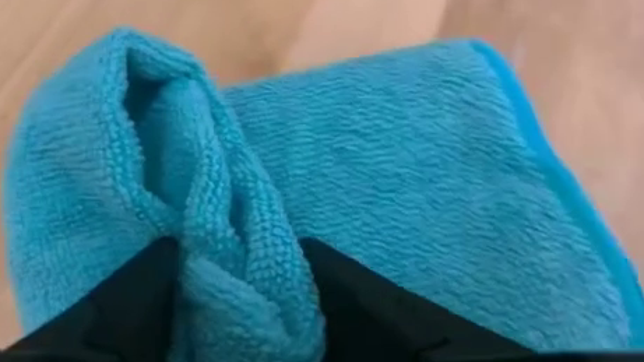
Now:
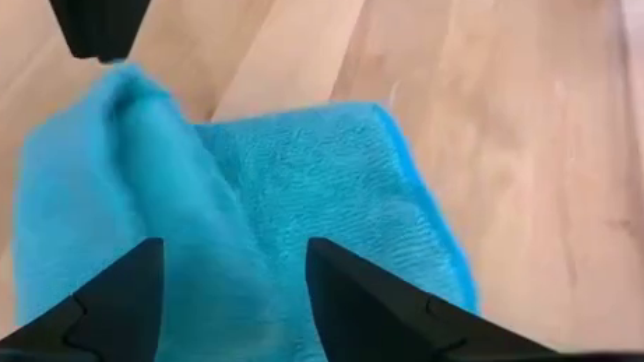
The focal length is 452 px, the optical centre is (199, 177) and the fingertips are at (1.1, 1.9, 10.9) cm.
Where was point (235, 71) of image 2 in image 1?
[299, 28]
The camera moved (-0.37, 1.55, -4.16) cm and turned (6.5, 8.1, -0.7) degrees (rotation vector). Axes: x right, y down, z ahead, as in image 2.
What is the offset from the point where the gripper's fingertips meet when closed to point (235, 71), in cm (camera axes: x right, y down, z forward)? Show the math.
Same point in image 1: (299, 28)
Lens distortion: small
Corrected for the turn = (299, 28) rotated by (-6.5, -8.1, 0.7) degrees = (233, 86)
Disparity in y = 86 - 71 = 15 px
Pixels from centre = 86 - 177 = -91 px
Depth = (focal length · move down - pixels from centre · move ahead) / disparity = (452 · 1.55 - (-91) · (-4.16)) / 15 = (700.6 - 378.56) / 15 = 322.04 / 15 = 21.5 cm
Right of the camera = (x - centre x) · depth / focal length = (235 - 199) · 21.5 / 452 = 1.7 cm
Down from the camera = (y - centre y) · depth / focal length = (71 - 177) · 21.5 / 452 = -5.0 cm
Offset = (right, down, depth) - fingertips = (1.7, -5.0, 21.5) - (1.1, 1.9, 10.9) = (0.6, -6.9, 10.6) cm
Is that point where the fingertips would close? no
